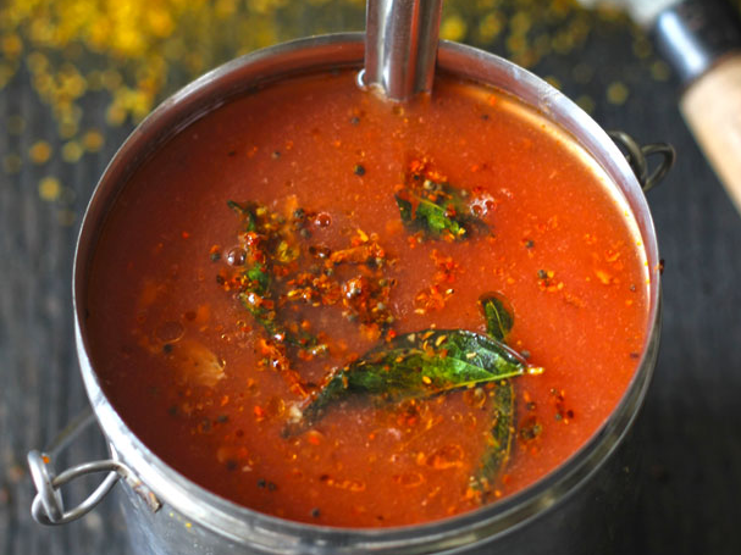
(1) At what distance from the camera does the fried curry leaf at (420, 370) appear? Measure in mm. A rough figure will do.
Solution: ~368 millimetres
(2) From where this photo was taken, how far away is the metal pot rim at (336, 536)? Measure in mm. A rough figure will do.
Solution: ~337 millimetres
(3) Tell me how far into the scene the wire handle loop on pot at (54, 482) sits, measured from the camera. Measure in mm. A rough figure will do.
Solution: ~362 millimetres
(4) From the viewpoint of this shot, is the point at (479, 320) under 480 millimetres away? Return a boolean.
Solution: true
